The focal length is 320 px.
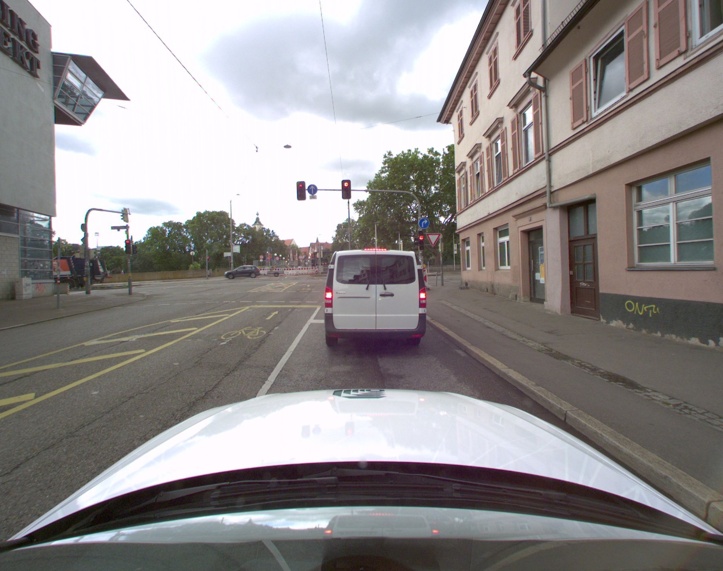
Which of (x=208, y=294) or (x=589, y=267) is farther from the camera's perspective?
(x=208, y=294)

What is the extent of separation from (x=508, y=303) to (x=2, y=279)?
23.5 metres

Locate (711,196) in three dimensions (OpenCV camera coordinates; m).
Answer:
(5.72, -1.45, 5.27)

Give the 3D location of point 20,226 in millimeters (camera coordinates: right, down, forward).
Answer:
(-18354, -3149, 16482)

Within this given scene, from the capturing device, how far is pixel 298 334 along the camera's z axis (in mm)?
7336

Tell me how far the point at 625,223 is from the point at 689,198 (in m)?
1.21

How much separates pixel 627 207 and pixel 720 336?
9.69 feet

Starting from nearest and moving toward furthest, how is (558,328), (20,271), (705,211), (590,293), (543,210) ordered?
1. (705,211)
2. (558,328)
3. (590,293)
4. (543,210)
5. (20,271)

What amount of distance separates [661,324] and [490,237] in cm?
863

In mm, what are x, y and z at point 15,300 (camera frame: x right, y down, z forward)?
(-18030, 734, 16166)

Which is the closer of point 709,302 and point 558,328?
point 709,302

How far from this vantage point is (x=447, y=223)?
2051 inches

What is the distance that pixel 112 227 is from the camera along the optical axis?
689 inches

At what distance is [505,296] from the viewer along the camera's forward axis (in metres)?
13.0

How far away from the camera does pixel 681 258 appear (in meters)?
5.98

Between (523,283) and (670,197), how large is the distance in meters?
5.63

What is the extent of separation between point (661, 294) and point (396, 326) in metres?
5.21

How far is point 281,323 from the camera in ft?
28.5

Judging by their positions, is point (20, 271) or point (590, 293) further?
point (20, 271)

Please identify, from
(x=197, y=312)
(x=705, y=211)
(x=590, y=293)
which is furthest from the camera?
(x=197, y=312)

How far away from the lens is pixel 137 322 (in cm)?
915

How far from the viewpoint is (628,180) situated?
678 centimetres

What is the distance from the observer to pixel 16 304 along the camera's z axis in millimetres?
14501
